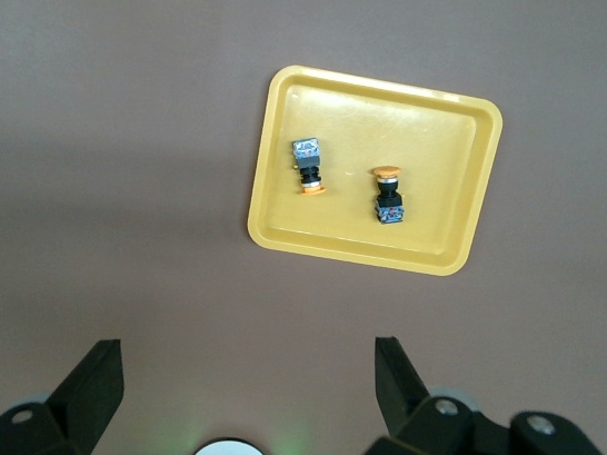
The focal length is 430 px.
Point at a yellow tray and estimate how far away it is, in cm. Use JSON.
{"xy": [369, 124], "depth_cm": 62.8}
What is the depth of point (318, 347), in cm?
69.4
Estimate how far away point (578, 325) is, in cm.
69.1
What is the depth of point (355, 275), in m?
0.671
